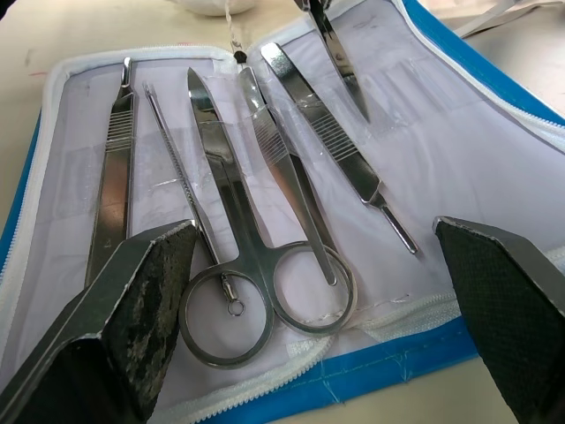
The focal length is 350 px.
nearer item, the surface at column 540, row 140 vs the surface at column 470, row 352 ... the surface at column 470, row 352
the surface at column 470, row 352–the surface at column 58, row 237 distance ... 12.1 cm
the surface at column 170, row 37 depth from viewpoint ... 21.4 cm
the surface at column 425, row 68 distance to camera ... 14.1 cm
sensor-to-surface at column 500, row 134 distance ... 11.4 cm
